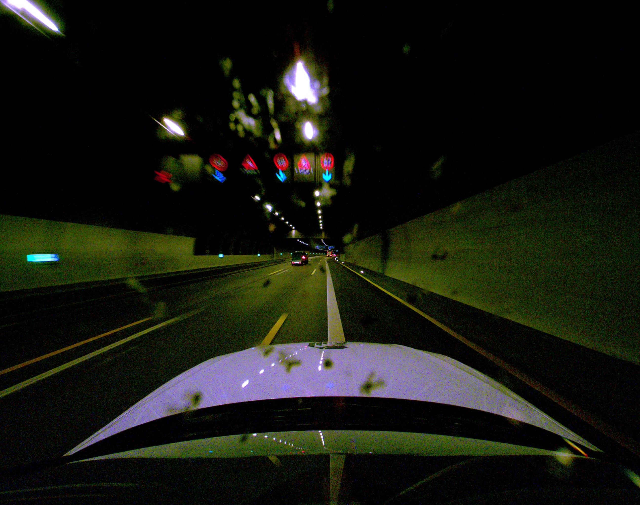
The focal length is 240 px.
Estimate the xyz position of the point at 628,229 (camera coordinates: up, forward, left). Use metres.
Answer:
(0.29, 3.30, -4.20)

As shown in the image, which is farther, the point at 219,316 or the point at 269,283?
the point at 269,283

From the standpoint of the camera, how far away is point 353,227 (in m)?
26.6

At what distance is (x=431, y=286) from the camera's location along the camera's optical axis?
9.14 metres

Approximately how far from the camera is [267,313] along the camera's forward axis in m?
6.28

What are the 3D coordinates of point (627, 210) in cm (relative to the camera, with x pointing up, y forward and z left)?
(56, 331, -419)

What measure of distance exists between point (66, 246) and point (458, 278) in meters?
17.3

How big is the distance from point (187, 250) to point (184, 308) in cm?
1737

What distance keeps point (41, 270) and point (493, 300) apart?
17243mm

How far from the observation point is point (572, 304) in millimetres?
3977

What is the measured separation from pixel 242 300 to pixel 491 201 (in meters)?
7.57

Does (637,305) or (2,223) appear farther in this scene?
(2,223)

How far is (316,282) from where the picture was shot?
520 inches

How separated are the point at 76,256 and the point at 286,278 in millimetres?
10717

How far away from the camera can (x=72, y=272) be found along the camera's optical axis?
465 inches

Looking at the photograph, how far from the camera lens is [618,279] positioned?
11.2 ft

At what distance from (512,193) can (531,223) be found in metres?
0.76

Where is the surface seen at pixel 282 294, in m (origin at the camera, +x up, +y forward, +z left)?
(-1.65, 9.15, 1.62)

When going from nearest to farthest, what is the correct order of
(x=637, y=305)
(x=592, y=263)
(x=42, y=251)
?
(x=637, y=305) < (x=592, y=263) < (x=42, y=251)

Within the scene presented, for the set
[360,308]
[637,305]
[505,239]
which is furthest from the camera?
[360,308]

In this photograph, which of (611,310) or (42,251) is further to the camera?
(42,251)

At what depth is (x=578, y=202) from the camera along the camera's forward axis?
12.8ft

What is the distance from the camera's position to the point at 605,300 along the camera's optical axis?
356cm
